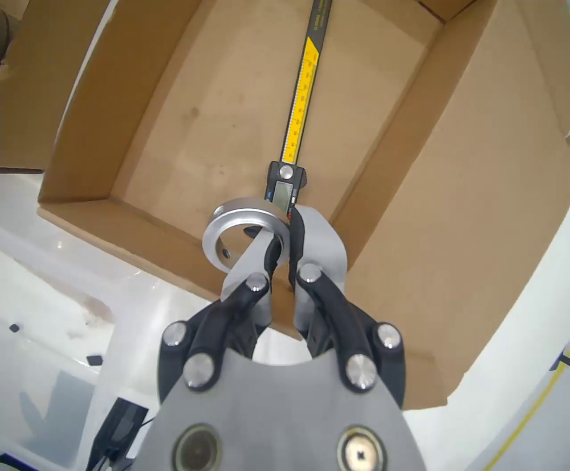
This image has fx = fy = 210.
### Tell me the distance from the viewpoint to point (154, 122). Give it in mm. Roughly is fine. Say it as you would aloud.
one hundred eighty-three millimetres

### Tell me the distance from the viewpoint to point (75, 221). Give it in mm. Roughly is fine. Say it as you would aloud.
one hundred forty-one millimetres

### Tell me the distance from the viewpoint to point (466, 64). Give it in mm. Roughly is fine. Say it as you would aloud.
one hundred thirty-three millimetres

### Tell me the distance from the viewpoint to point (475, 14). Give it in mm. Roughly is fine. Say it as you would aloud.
one hundred forty-two millimetres

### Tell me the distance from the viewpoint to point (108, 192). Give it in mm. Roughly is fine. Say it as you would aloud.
one hundred eighty-seven millimetres

